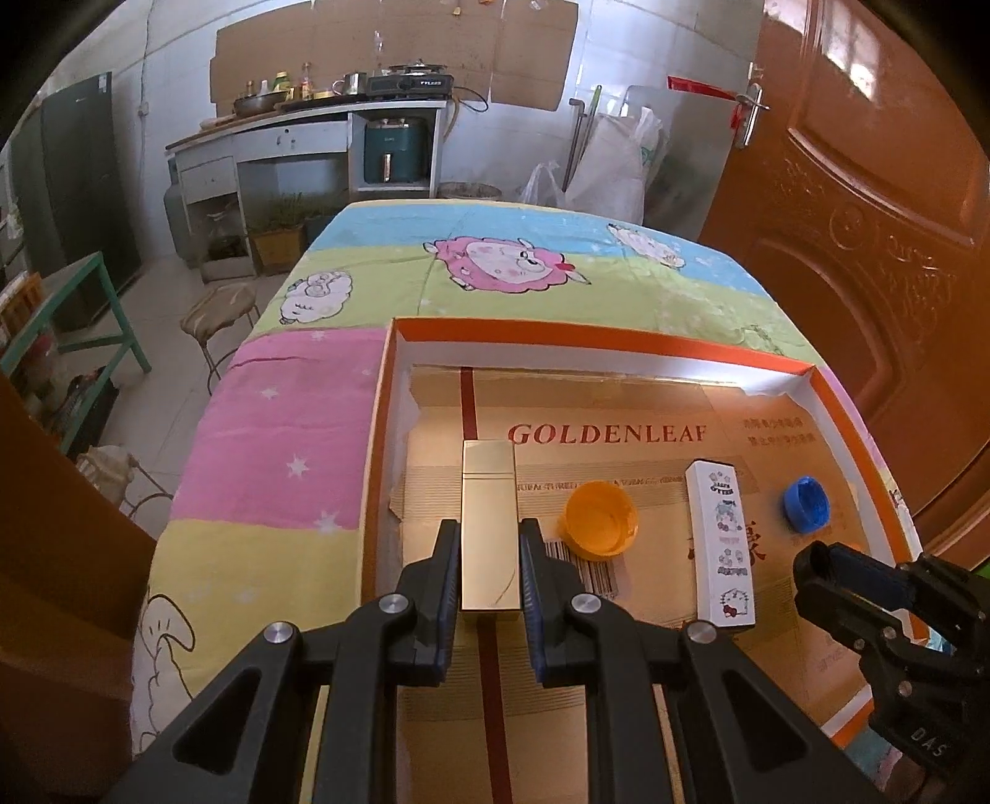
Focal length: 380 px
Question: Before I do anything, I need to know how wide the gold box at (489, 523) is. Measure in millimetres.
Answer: About 18 millimetres across.

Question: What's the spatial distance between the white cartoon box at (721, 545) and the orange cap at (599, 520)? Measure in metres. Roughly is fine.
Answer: I get 0.06 metres.

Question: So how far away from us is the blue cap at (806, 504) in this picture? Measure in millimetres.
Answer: Roughly 150 millimetres.

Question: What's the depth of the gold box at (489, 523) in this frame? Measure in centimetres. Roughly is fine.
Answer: That's 12 centimetres.

